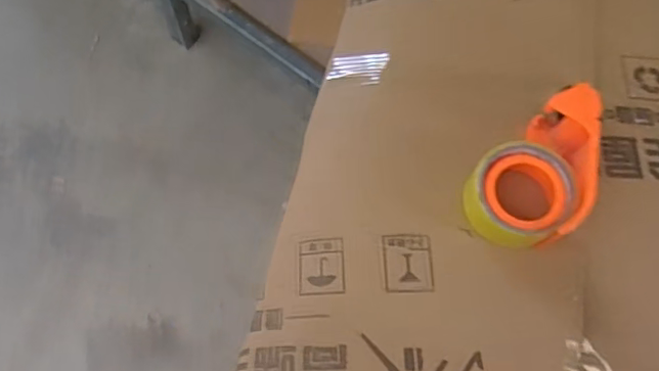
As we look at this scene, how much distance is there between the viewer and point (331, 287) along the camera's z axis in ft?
1.818

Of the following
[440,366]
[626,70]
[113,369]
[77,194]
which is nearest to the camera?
[440,366]

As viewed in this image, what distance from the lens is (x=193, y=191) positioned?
148.0cm

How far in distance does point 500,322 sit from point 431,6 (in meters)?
0.357

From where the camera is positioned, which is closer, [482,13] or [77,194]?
[482,13]

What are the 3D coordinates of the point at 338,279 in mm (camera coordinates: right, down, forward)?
(8, 90, 555)

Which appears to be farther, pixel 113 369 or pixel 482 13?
pixel 113 369

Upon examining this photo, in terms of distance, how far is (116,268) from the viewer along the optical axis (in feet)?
4.551

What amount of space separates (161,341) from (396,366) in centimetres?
92.9

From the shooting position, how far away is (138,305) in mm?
1351

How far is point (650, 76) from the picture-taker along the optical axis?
64.2 centimetres

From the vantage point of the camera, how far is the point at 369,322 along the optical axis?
54.0 cm

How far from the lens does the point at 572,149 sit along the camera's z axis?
0.582 m

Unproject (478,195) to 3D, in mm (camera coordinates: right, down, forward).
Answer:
(134, 9, 536)

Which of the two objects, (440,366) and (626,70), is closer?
(440,366)

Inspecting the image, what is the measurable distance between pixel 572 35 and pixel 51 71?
4.456ft

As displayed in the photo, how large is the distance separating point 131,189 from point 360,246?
3.457 ft

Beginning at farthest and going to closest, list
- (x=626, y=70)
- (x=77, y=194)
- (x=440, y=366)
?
(x=77, y=194), (x=626, y=70), (x=440, y=366)

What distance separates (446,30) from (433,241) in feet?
0.855

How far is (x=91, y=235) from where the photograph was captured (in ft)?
4.614

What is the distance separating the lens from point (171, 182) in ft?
4.869

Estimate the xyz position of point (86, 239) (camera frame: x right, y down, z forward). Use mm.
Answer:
(-603, 135, 1401)

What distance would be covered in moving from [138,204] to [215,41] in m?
0.509
